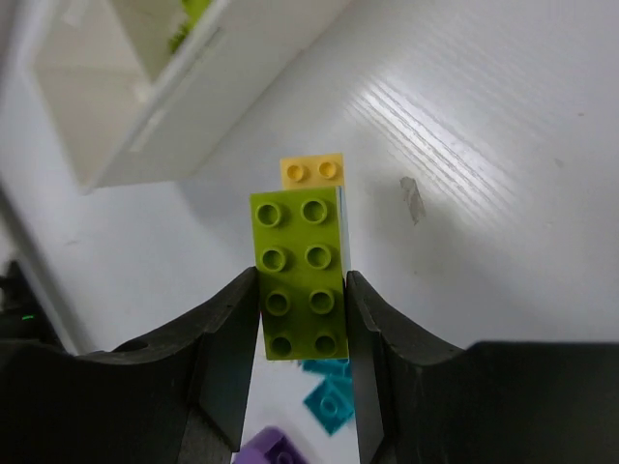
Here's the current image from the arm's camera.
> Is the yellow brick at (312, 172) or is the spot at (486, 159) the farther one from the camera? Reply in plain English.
I'd go with the spot at (486, 159).
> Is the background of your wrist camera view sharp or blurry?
Somewhat blurry
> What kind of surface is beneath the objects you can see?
They are on a smooth, pale grey surface with a few marks on it.
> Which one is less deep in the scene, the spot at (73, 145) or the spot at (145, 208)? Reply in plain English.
Pretty sure it's the spot at (73, 145).
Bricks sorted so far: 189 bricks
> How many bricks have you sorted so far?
You have told me the tally, and it says I have sorted 189 bricks so far.
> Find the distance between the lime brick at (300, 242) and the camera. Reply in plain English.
Depth: 0.136 m.
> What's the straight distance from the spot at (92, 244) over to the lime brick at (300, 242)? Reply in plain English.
roughly 0.406 m
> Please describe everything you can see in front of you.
A green toy brick with two rows of studs is between two black gripper fingers, above a pale, smooth surface. Yellow, teal and purple toy pieces are nearby. A white container with something green inside is at the upper left.
